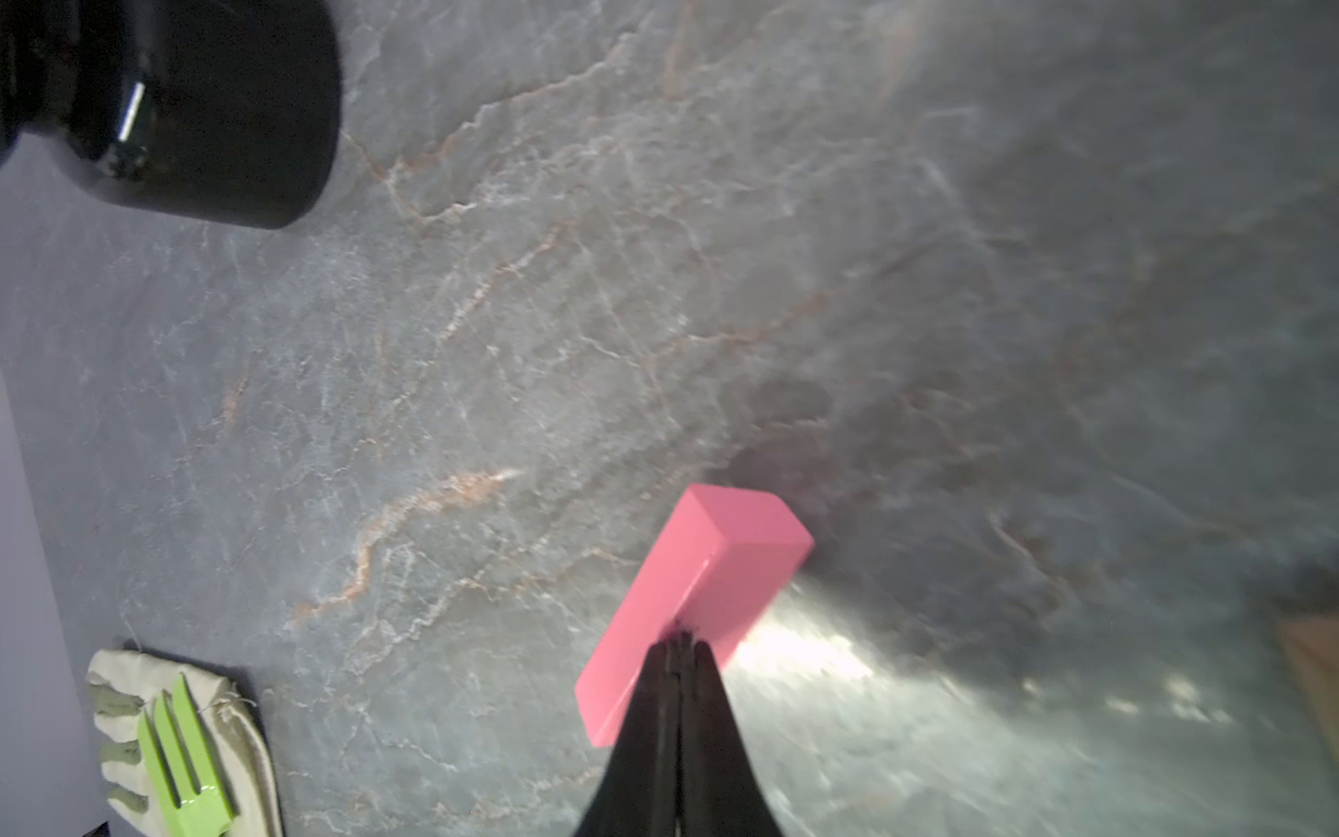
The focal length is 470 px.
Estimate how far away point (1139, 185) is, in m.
0.078
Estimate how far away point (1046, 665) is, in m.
0.092
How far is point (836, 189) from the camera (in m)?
0.098
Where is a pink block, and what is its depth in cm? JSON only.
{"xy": [732, 547], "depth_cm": 8.8}
